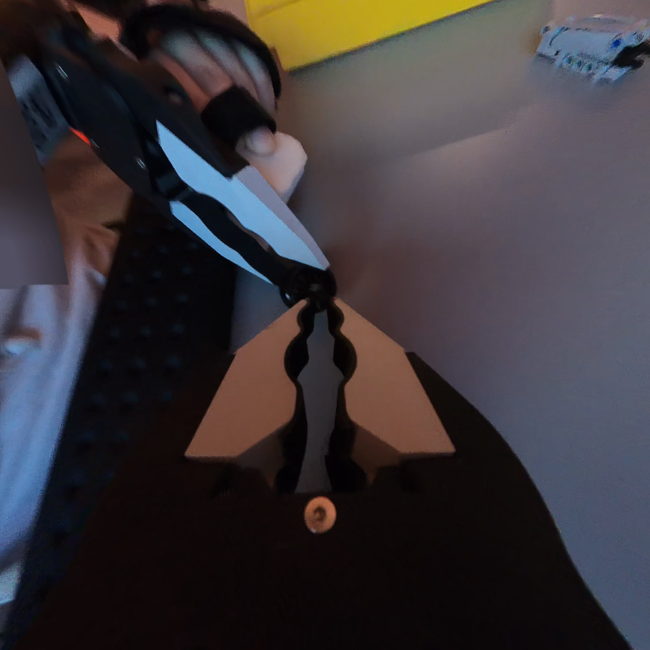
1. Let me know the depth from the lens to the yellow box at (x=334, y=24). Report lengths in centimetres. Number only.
25.5
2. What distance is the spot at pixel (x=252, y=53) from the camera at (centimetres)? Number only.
16.5
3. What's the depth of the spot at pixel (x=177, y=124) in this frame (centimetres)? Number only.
11.8
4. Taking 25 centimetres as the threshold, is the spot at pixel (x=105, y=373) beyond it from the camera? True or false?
false
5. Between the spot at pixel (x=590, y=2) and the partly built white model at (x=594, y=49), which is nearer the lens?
partly built white model at (x=594, y=49)
